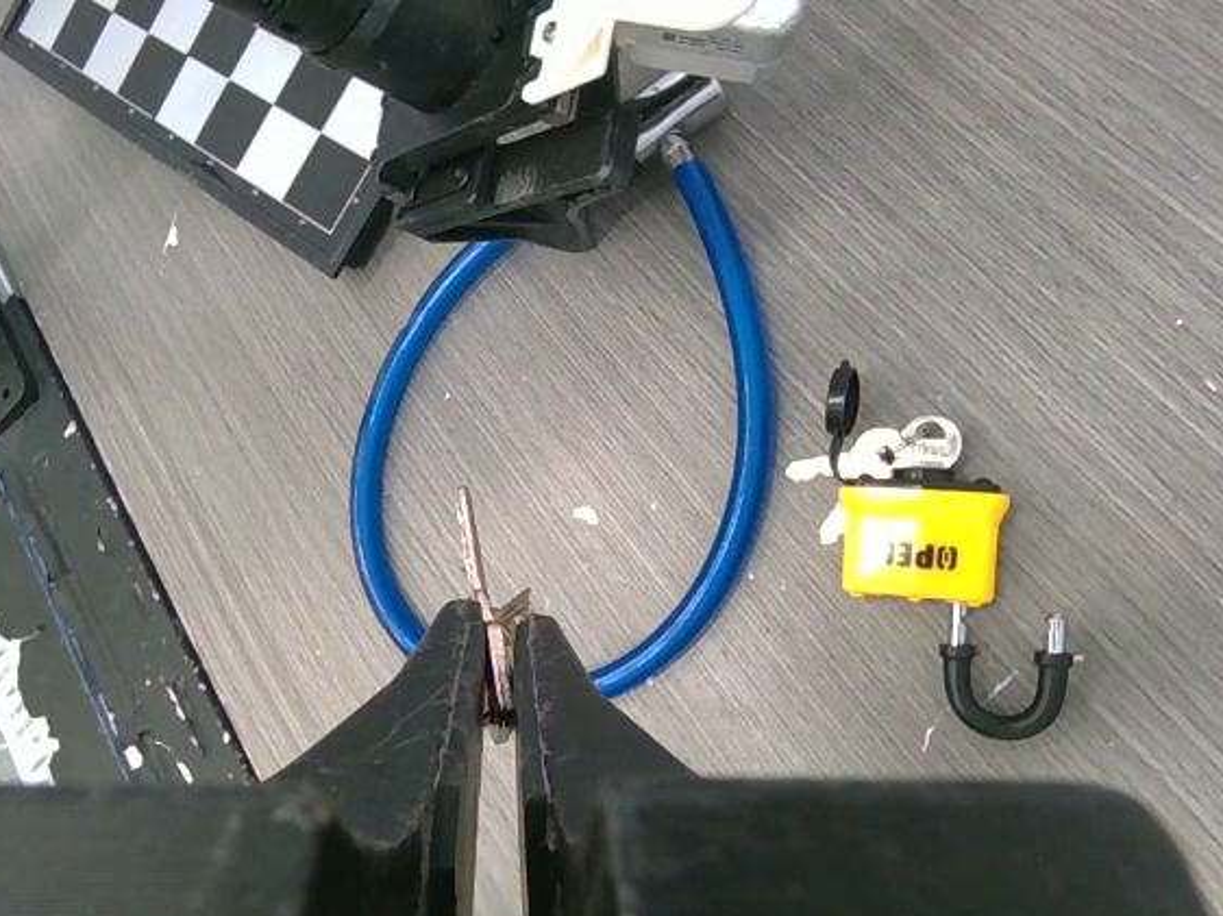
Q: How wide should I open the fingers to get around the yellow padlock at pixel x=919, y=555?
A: 4.4 centimetres
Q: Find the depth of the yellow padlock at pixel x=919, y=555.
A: 28.7 centimetres
